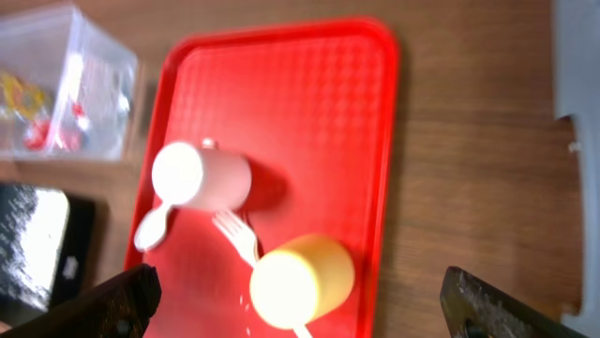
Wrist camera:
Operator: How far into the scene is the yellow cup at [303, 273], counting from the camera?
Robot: Approximately 21.7 centimeters
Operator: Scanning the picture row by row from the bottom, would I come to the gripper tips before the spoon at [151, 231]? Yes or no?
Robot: Yes
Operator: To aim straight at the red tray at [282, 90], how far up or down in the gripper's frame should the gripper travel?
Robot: Up by 0.7 centimeters
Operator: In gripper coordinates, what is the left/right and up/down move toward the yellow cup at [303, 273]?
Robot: Right by 0.4 centimeters and down by 8.7 centimeters
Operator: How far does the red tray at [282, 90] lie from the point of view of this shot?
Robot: Approximately 34.7 centimeters
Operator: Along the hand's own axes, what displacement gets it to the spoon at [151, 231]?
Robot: Left by 18.1 centimeters, down by 15.4 centimeters and forward by 23.4 centimeters
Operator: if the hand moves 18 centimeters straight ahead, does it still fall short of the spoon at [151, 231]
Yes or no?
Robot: Yes
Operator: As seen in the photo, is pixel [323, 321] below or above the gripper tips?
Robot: Below
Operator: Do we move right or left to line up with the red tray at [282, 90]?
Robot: Left
